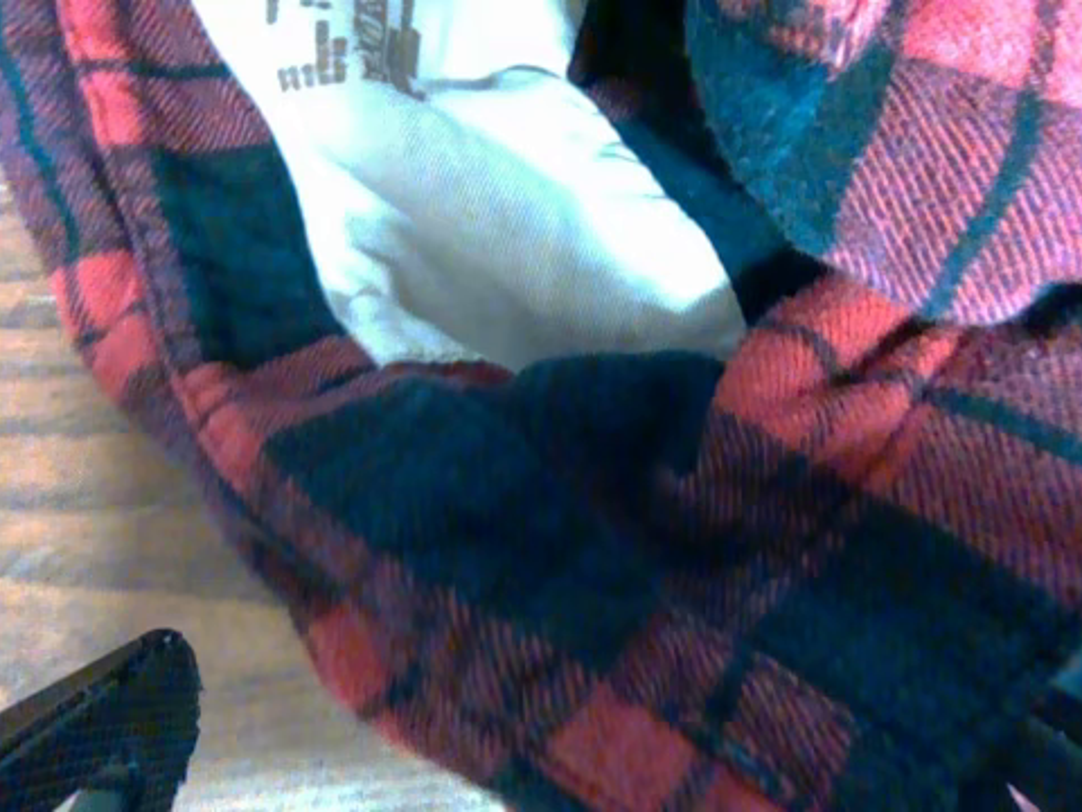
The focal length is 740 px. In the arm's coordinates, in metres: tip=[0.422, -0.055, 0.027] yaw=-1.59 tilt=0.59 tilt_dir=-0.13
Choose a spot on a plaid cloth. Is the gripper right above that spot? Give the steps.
Plaid cloth: at (684, 583)
Where the gripper would land: (523, 667)
Gap right in the picture ≈ 0.018 m
Gap up in the picture ≈ 0.012 m
Picture right, in the arm's axes = (cos(yaw), sin(yaw)) = (cos(-1.59), sin(-1.59)) = (-0.019, -1.000)
Picture up, in the arm's axes = (-sin(yaw), cos(yaw)) = (1.000, -0.019)
Move = gap right * picture right + gap up * picture up = 0.018 * (-0.019, -1.000) + 0.012 * (1.000, -0.019) = (0.012, -0.018) m
New position = tip + move = (0.422, -0.055) + (0.012, -0.018) = (0.434, -0.073) m
Distance to move = sqrt(0.012^2 + (-0.018)^2) = 0.022 m
Lined up (within 0.02 m)? 0.022 >= 0.02, so no
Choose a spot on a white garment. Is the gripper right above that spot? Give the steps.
White garment: at (508, 249)
Where the gripper would land: (523, 667)
Gap right in the picture ≈ -0.002 m
Gap up in the picture ≈ 0.058 m
Picture right, in the arm's axes = (cos(yaw), sin(yaw)) = (cos(-1.59), sin(-1.59)) = (-0.019, -1.000)
Picture up, in the arm's axes = (-sin(yaw), cos(yaw)) = (1.000, -0.019)
Move = gap right * picture right + gap up * picture up = -0.002 * (-0.019, -1.000) + 0.058 * (1.000, -0.019) = (0.058, 0.001) m
New position = tip + move = (0.422, -0.055) + (0.058, 0.001) = (0.480, -0.054) m
Distance to move = sqrt(0.058^2 + 0.001^2) = 0.058 m
Lined up (within 0.02 m)? 0.058 >= 0.02, so no
